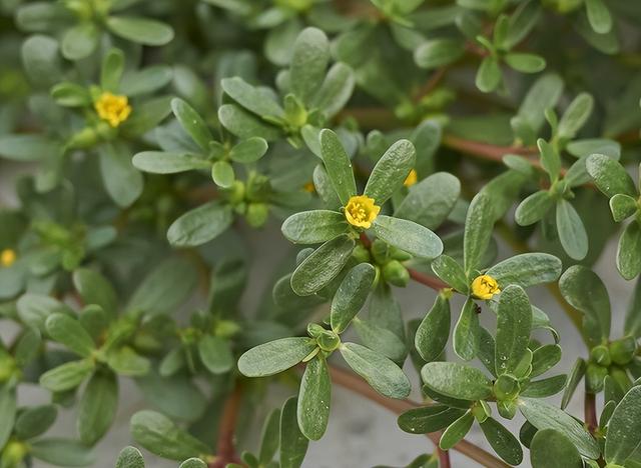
Query: Before I pick it up, is the rosette of leaves at pixel [501, 390] wider than 7cm?
Result: No.
Query: How far away does the light green leaf at pixel [314, 399] sit from the point where this was shot?
Result: Roughly 32.9cm.
Query: How long is the light green leaf at pixel [314, 399] in actual size?
Result: Roughly 2.0cm.
Query: Let me know the depth of the thick fleshy leaf at pixel [512, 328].
Result: Roughly 32.6cm.
Query: In the real world, how long is the thick fleshy leaf at pixel [512, 328]?
Result: Roughly 2.1cm.
Query: Jaw opening for the thick fleshy leaf at pixel [512, 328]?
Result: Roughly 0.8cm.
